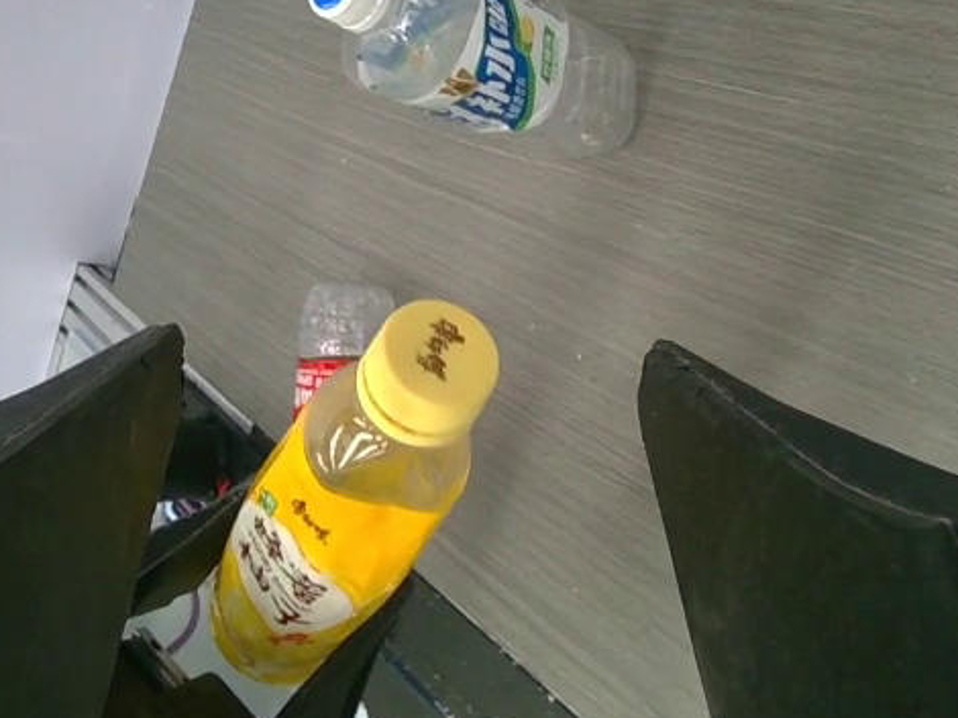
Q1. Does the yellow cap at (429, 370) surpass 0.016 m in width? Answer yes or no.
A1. yes

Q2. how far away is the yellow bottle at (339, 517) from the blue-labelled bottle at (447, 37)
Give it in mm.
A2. Going straight from the blue-labelled bottle at (447, 37) to the yellow bottle at (339, 517) covers 192 mm.

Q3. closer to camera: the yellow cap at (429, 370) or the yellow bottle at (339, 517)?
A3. The nearer to the camera, of the yellow cap at (429, 370) and the yellow bottle at (339, 517), is the yellow cap.

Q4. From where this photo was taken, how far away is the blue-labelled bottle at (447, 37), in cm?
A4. From the lens, the blue-labelled bottle at (447, 37) is about 32.0 cm away.

